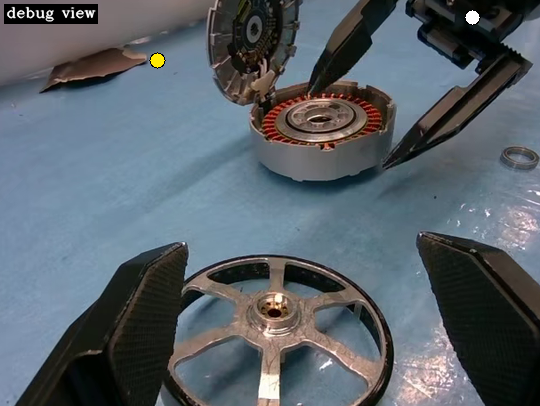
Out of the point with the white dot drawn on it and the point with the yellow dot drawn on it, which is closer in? Looks like the point with the white dot drawn on it.
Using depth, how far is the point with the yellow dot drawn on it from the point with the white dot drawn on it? Close to 38.1 cm.
